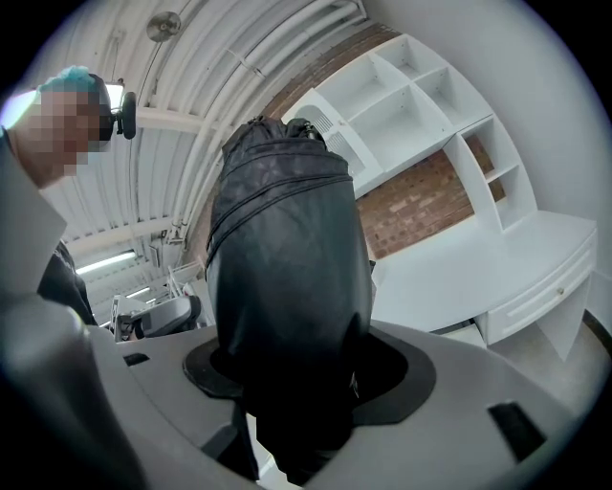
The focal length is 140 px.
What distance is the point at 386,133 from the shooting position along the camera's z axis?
25.89 inches

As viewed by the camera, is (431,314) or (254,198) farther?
(431,314)

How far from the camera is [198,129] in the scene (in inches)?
42.95

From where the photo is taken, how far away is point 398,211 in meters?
0.821

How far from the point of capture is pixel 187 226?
201.9cm

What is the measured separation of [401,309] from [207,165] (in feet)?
6.708

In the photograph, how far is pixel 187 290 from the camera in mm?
1582

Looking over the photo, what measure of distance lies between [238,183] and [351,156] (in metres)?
0.717

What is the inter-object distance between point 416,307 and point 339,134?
0.826 meters

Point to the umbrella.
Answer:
(287, 287)

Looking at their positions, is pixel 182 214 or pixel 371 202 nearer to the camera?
pixel 371 202

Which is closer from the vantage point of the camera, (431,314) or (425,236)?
(431,314)

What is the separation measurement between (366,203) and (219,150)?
164.3 centimetres

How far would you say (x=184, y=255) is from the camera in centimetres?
291.9

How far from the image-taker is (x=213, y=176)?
160.3 cm

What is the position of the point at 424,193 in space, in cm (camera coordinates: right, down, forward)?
(71.7, -32.7, 71.2)

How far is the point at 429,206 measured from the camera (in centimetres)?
71.2

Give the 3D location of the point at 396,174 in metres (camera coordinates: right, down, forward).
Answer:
(0.548, -0.445, 0.748)
